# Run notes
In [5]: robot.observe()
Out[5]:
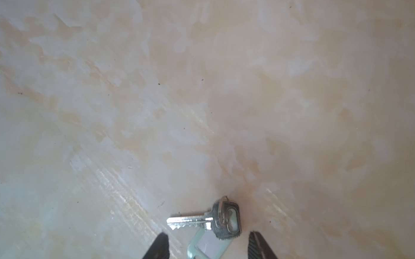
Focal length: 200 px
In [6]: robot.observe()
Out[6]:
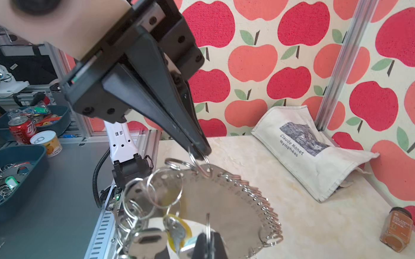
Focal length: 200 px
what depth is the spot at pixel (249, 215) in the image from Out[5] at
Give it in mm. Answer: about 142 millimetres
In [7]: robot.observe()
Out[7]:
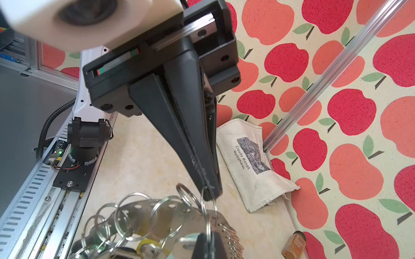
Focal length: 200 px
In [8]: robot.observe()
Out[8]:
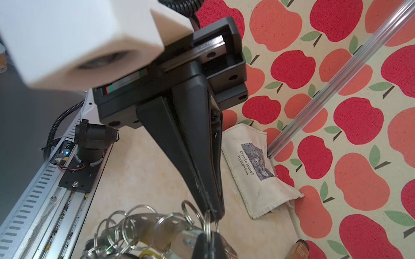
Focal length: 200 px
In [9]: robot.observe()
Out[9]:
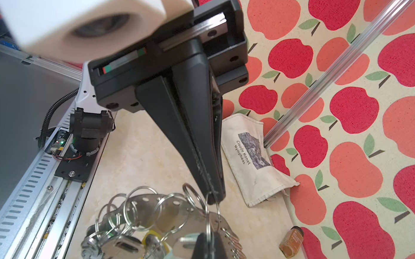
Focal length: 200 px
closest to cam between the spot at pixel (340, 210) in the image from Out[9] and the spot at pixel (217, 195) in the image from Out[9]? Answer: the spot at pixel (217, 195) in the image from Out[9]
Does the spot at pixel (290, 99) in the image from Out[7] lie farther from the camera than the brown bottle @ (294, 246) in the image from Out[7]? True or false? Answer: true
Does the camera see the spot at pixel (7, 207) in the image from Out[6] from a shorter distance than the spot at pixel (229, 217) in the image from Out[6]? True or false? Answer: false
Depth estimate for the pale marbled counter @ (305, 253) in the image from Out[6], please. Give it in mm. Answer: about 477 millimetres
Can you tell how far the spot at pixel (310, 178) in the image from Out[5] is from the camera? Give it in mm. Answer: about 139 millimetres
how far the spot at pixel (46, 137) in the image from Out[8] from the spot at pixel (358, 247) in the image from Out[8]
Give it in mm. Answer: about 953 millimetres
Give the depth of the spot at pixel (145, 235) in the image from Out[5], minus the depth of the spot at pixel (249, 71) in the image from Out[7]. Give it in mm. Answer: -648 millimetres
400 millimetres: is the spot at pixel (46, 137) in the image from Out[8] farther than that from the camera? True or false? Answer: true
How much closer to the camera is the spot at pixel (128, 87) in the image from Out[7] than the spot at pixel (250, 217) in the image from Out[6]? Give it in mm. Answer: 22 millimetres
